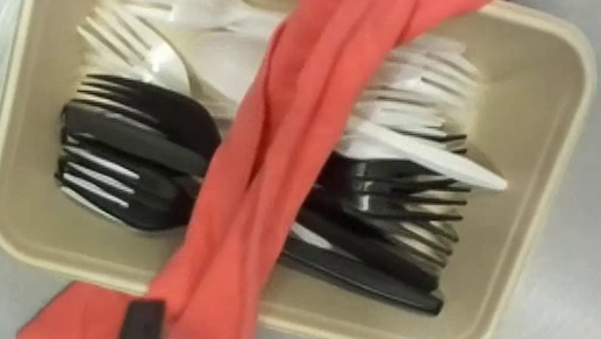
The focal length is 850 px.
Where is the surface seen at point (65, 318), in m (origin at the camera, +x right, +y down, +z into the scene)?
(-0.111, 0.070, 0.392)

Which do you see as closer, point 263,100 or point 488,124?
point 263,100

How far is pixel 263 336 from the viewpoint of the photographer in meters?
0.424

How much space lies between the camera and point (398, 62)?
369mm

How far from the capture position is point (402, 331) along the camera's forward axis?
394mm

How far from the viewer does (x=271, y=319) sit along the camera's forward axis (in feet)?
1.223

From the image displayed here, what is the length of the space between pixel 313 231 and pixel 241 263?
0.076 meters

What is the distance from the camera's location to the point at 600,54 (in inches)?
15.84

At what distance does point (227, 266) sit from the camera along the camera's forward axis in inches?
12.50

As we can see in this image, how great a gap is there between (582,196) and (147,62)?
0.711ft

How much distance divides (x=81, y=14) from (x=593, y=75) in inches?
8.20

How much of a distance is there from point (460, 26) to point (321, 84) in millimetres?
79

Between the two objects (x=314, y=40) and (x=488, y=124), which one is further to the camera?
(x=488, y=124)

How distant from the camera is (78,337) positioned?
39.6cm

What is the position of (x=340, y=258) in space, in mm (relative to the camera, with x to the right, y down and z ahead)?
(18, 41, 396)

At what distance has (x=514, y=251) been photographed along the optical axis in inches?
15.31

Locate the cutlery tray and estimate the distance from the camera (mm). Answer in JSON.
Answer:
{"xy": [528, 193], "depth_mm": 384}

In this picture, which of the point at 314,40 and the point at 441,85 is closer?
the point at 314,40
